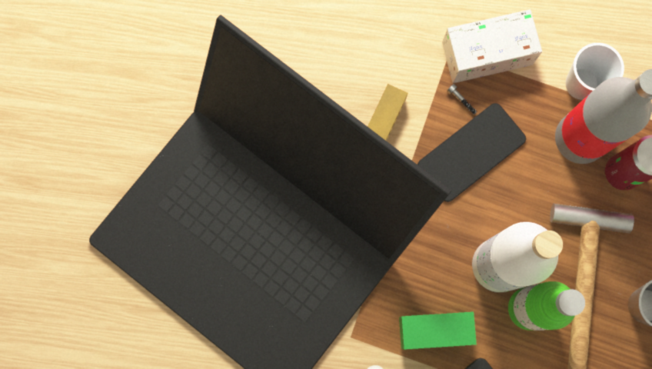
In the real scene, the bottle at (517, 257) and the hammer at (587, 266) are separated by 0.8 feet, point to point.
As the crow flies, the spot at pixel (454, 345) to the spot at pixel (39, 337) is 1.9 feet.
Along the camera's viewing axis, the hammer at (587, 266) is 4.3 feet out.
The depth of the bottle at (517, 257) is 3.6 feet.
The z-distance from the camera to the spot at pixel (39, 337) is 4.3 feet.
